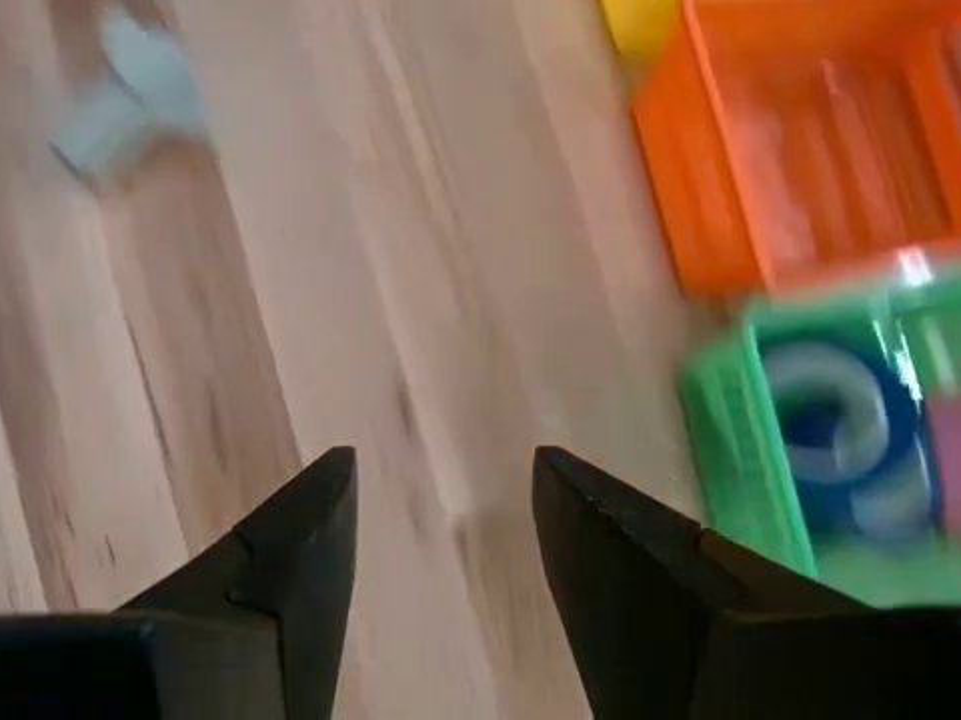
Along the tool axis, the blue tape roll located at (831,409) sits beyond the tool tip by 0.118 m.
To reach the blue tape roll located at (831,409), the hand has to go right.
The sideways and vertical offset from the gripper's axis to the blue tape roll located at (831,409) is 0.149 m right and 0.043 m down.
